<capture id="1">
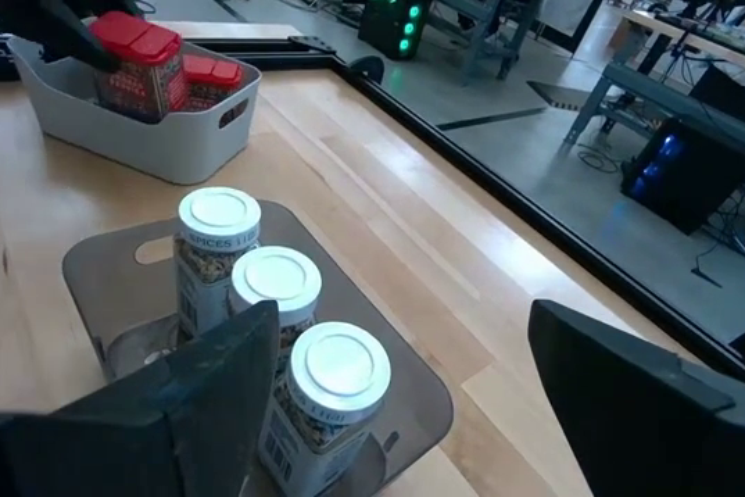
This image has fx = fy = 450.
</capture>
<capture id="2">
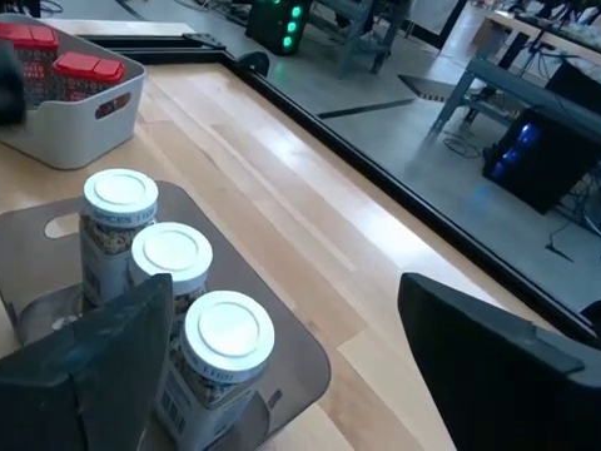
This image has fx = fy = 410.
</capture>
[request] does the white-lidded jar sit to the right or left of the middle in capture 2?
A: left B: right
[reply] A: left
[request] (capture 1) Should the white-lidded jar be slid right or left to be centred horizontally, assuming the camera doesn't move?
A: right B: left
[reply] A: right
